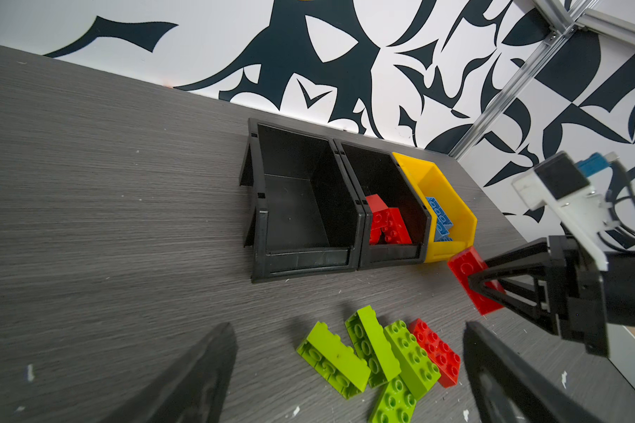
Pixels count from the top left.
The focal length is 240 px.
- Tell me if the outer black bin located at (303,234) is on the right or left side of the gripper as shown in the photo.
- left
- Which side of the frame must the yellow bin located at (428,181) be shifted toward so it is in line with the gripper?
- left
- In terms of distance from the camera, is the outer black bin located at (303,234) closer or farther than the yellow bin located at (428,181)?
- closer
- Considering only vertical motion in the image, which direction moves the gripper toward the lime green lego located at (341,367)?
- down
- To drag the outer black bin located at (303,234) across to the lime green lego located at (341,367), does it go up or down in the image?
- down
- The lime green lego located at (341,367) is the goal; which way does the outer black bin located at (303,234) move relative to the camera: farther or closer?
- closer
